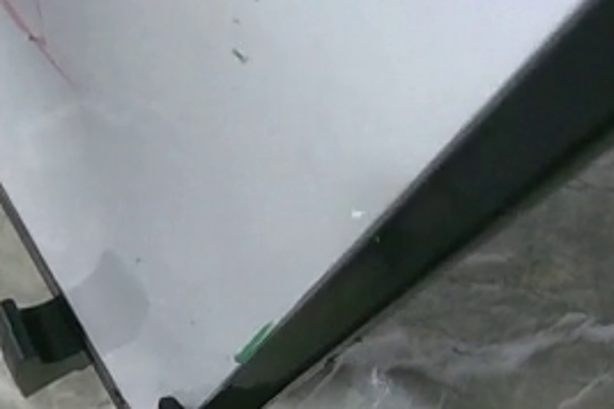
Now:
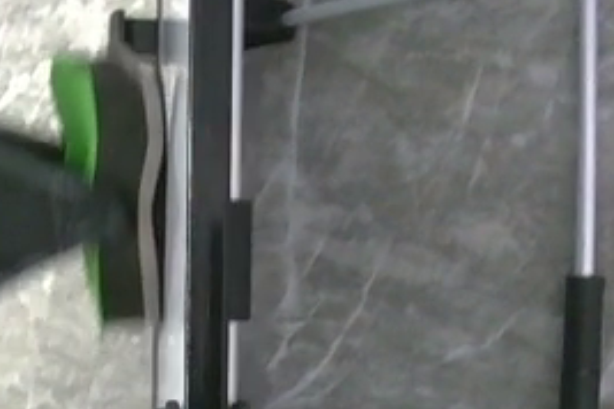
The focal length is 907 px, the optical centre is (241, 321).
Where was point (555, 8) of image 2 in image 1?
out of view
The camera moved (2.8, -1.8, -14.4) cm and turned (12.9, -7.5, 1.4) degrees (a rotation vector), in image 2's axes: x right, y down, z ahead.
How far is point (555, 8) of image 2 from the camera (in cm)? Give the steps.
Same point in image 1: out of view, so can't triangulate
Estimated depth ~ 25.2 cm
